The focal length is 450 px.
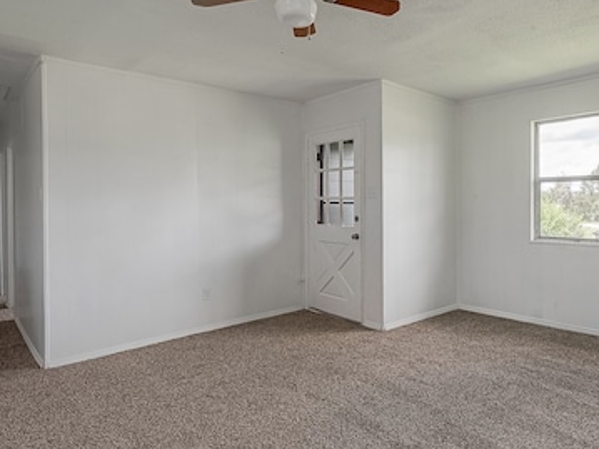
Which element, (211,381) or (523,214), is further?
(523,214)

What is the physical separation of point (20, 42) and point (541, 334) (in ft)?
16.2

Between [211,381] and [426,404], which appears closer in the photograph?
[426,404]

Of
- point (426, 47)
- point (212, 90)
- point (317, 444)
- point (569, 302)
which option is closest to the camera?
point (317, 444)

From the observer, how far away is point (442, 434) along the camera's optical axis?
96.3 inches

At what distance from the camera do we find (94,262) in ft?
14.1

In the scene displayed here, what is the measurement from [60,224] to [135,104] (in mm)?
1225

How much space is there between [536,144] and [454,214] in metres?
1.24

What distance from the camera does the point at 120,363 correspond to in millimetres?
4047

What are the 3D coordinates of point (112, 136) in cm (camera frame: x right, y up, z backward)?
(-159, 79, -434)

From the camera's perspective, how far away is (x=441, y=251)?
497 centimetres

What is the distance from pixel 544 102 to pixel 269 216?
3248mm

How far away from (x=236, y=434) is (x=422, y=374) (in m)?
1.42

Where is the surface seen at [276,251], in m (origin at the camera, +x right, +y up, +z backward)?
(-0.22, -0.31, -5.36)

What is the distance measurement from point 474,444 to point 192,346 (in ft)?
9.08

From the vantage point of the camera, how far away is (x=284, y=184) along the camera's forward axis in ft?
17.7

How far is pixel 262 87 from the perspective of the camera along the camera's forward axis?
4.80m

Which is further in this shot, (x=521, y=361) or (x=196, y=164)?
(x=196, y=164)

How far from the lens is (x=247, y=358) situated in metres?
3.94

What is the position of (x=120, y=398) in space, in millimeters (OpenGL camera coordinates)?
(-1145, -1160, -3334)

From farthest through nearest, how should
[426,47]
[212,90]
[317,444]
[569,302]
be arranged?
1. [212,90]
2. [569,302]
3. [426,47]
4. [317,444]

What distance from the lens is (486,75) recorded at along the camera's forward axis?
3970 millimetres

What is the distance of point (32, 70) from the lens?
171 inches
